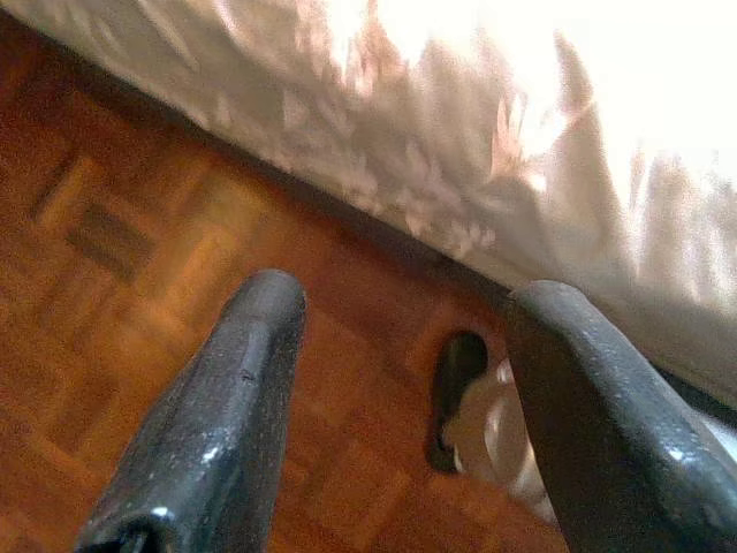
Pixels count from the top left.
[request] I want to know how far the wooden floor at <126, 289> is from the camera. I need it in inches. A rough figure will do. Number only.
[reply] 28
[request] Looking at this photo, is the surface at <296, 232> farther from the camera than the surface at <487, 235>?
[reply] yes
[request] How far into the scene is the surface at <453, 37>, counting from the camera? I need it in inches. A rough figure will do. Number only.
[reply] 11
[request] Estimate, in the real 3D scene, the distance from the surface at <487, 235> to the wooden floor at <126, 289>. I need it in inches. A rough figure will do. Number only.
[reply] 23
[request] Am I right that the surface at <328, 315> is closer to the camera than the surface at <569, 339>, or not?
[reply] no
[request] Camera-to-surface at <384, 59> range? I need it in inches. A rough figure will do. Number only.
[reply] 11
